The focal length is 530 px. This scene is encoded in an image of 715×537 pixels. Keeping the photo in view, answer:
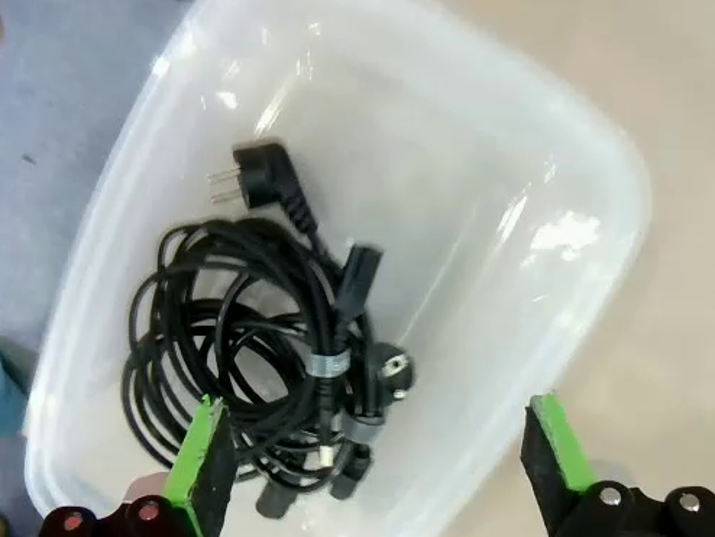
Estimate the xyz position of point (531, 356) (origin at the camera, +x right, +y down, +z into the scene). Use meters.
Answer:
(0.080, 0.040, 0.229)

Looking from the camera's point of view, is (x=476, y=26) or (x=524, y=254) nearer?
(x=476, y=26)

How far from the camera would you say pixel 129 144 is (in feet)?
0.67

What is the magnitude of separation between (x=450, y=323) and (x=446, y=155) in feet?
0.35

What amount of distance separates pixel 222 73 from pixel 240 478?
0.855ft

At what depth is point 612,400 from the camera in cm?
34.6

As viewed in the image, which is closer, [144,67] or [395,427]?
[395,427]

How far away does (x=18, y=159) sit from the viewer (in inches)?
48.11

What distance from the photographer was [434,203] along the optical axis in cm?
31.6

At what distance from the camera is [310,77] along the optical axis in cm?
29.3

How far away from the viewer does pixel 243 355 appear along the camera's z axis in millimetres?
330

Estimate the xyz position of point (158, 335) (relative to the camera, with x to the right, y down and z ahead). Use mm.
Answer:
(-118, 39, 295)

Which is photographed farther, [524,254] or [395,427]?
[395,427]

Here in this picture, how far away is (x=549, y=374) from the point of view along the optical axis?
22.4 centimetres

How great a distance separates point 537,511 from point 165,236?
1.107ft

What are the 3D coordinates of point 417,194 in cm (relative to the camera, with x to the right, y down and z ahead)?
(3.6, -4.5, 31.5)

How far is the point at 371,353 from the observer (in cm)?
25.9

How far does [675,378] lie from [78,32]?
4.738 ft

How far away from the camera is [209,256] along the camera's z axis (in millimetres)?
262

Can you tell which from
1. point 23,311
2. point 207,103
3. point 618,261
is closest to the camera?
point 618,261

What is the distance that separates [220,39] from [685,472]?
456mm

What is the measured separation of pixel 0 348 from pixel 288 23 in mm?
1583

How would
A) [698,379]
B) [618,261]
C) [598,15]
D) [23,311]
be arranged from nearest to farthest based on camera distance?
[618,261], [598,15], [698,379], [23,311]
